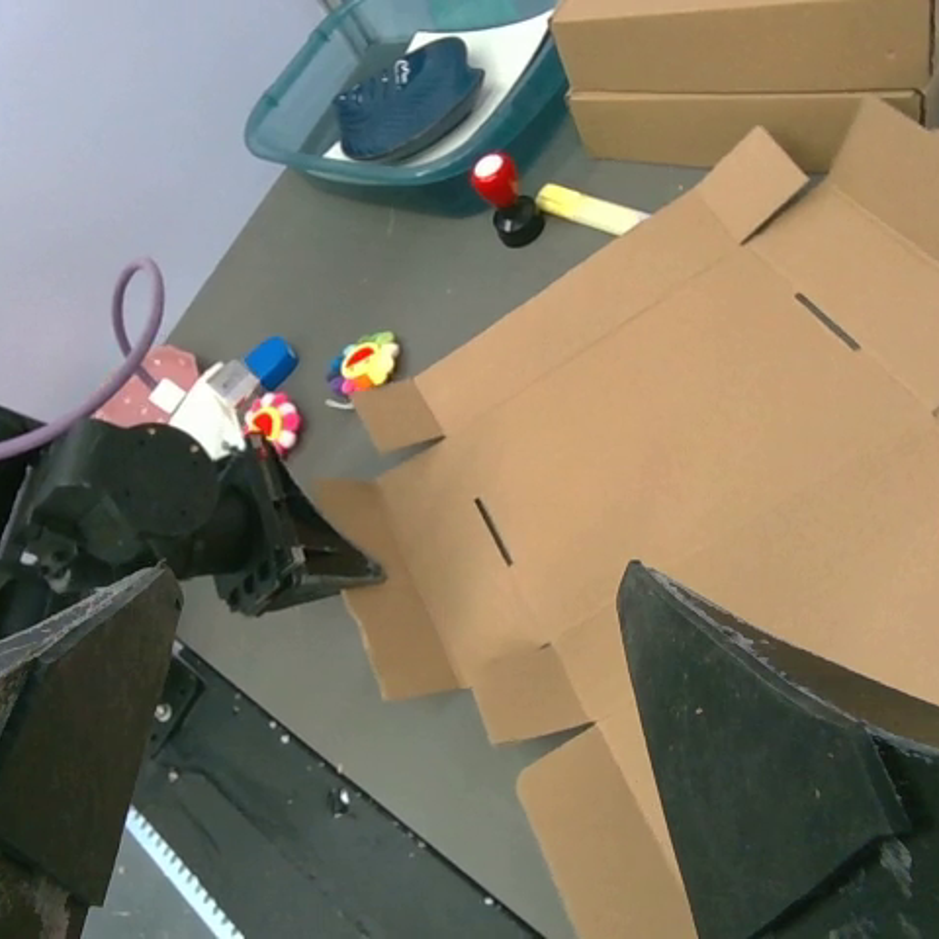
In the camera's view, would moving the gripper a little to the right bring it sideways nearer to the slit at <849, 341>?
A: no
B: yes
B: yes
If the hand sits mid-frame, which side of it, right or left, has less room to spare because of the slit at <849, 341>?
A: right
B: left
A: right
